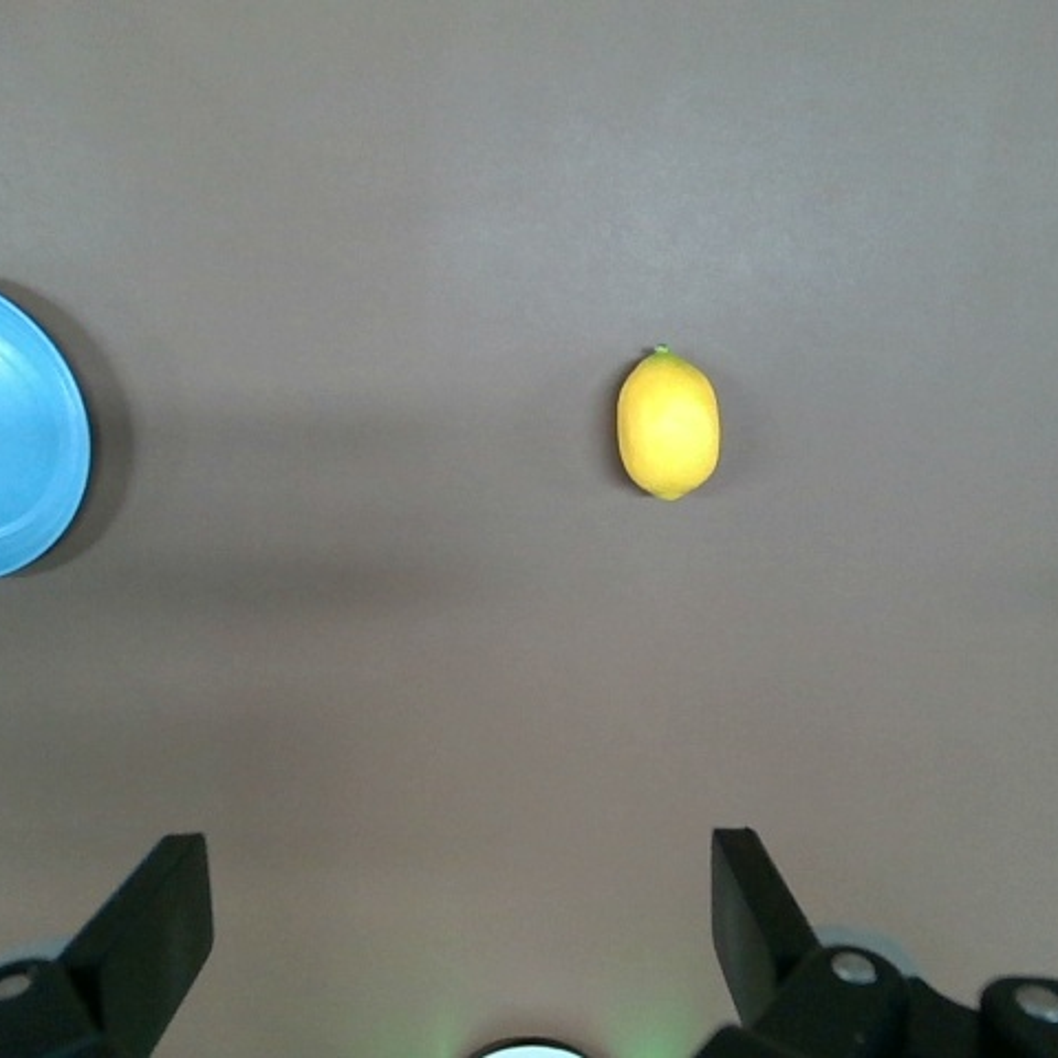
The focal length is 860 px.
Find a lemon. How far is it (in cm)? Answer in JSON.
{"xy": [668, 408], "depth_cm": 49.0}
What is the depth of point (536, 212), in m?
0.516
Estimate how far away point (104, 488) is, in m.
0.556
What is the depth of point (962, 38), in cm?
49.3
